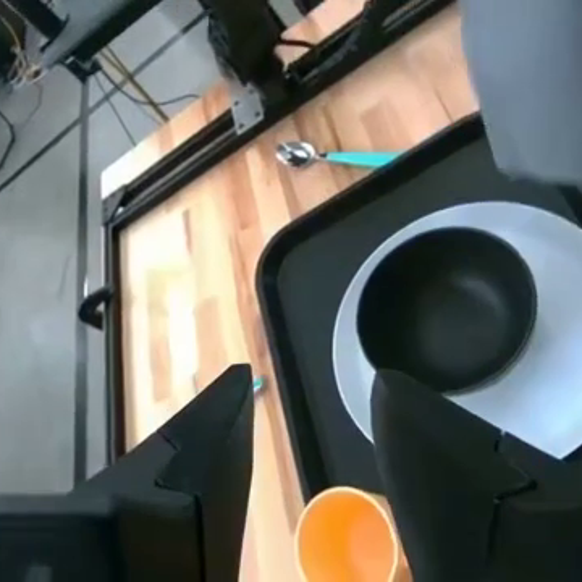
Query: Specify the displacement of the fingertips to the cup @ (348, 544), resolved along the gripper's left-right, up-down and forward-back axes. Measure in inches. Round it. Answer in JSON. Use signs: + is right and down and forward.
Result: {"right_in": 2, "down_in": 12, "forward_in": 10}
